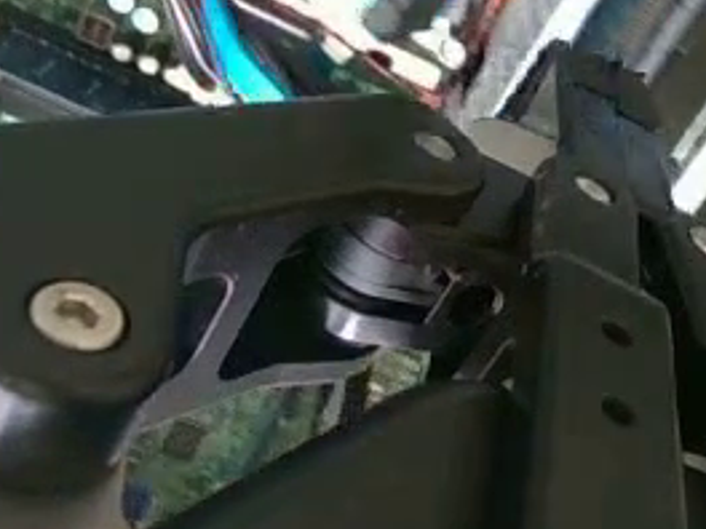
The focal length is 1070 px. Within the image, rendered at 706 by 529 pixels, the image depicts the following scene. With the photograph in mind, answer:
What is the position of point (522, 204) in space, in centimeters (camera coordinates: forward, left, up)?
(12.2, -2.0, 0.7)

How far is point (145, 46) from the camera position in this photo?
13.76 inches

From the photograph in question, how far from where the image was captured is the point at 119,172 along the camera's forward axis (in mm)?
89

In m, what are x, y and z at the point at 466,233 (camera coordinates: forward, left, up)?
(0.114, -0.012, 0.003)

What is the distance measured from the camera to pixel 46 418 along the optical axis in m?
0.07

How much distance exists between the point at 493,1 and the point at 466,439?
0.21 m

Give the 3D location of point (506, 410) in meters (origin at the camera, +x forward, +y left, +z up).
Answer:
(0.087, -0.013, -0.012)

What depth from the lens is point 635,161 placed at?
0.449 feet

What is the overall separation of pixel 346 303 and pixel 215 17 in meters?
0.10

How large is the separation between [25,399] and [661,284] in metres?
0.07

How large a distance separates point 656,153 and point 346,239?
55mm

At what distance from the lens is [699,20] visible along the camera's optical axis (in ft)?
0.61

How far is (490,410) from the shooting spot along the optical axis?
0.286ft

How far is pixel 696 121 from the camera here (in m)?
0.20

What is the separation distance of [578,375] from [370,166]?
33 mm

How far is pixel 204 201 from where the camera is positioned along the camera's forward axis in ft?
0.30

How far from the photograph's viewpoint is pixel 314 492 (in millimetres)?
74

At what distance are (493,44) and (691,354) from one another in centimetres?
15.9
